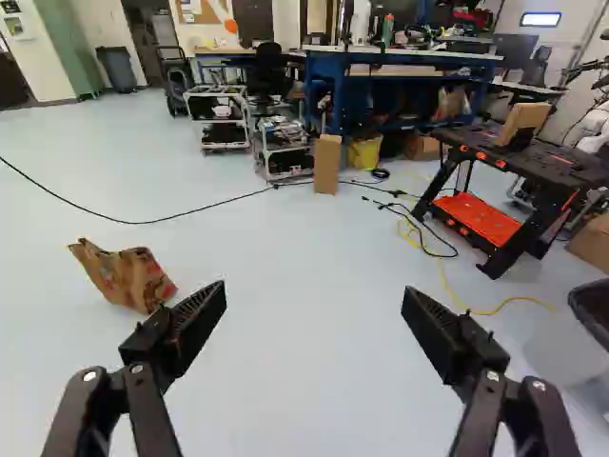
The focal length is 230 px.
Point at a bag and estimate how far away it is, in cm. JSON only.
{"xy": [125, 276], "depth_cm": 108.1}
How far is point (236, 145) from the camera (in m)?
2.665
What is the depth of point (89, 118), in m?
3.906
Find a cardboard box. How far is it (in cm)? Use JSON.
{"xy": [325, 165], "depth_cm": 191.0}
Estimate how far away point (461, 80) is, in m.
2.466
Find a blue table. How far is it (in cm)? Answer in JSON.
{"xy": [401, 76], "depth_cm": 198.2}
